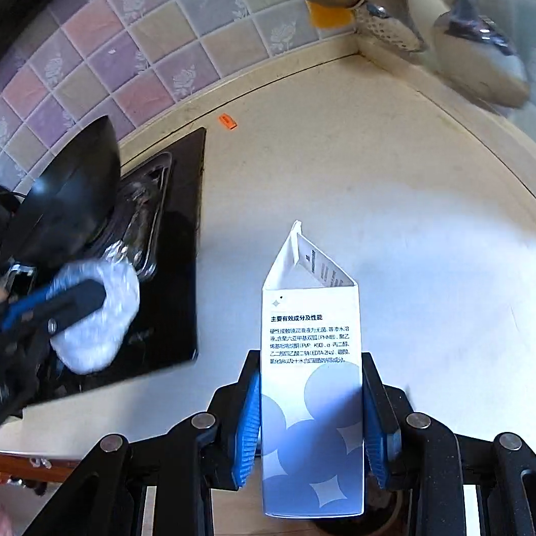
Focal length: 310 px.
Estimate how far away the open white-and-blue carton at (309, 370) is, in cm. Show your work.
Actual size ≈ 3.2 cm
Opposite edges: (260, 371), (361, 369)
Size in pixels = √((361 - 260)² + (371 - 369)²) = 101 px
Depth = focal length · actual size / size in pixels = 310 · 3.2 / 101 = 9.8 cm
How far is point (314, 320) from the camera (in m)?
0.10
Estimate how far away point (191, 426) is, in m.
0.07
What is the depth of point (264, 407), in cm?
9.2
